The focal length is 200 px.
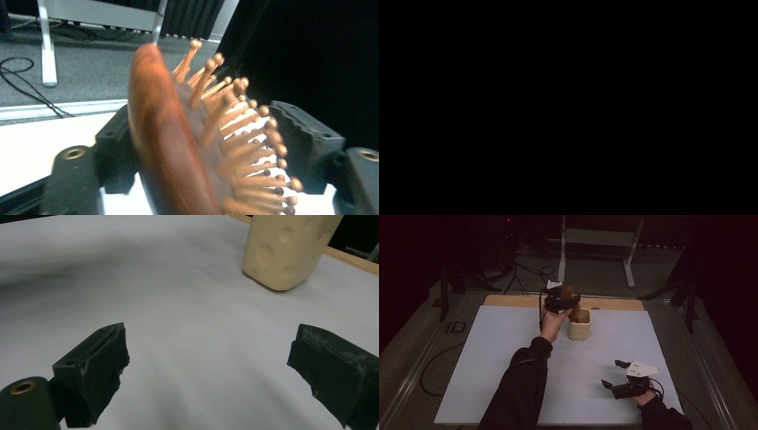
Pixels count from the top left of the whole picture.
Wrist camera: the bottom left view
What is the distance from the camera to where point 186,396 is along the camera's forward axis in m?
0.17

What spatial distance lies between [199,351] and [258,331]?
0.07 meters

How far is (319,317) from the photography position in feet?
0.78

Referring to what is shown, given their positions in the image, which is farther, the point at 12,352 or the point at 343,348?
the point at 12,352

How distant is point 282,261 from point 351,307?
0.377 ft

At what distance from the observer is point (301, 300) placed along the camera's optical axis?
0.26 metres

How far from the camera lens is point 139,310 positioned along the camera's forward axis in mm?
238

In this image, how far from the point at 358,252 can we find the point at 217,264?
166.8cm

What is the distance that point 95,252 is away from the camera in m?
0.34

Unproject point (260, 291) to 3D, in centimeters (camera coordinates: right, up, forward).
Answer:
(10.0, 4.3, 27.1)

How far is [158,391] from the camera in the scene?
0.550ft

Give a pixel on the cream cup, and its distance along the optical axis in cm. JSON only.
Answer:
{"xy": [287, 252], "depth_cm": 22.5}

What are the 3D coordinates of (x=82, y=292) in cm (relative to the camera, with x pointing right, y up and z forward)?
(-14.3, 4.0, 25.9)

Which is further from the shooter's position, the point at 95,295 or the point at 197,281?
the point at 197,281

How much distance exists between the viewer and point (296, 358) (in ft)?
0.28

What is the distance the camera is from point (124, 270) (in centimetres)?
30.0

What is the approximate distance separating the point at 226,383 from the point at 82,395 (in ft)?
0.45

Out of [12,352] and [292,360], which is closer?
[292,360]
